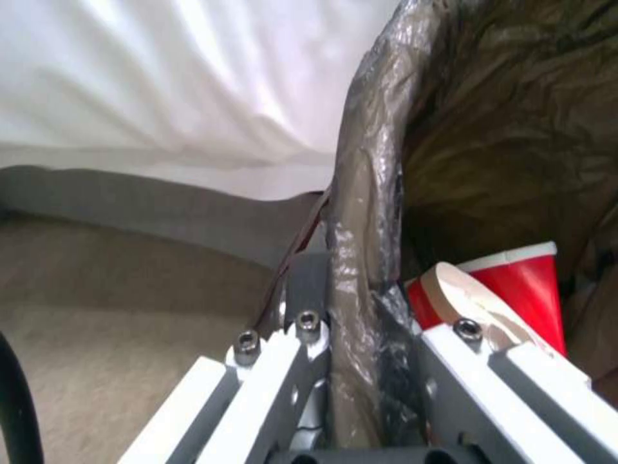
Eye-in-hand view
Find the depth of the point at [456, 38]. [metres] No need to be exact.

0.14

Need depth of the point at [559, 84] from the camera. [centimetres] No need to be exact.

17

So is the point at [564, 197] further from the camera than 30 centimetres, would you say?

no

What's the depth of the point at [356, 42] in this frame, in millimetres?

340

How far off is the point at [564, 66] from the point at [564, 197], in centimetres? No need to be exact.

7

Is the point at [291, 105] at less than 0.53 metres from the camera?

yes

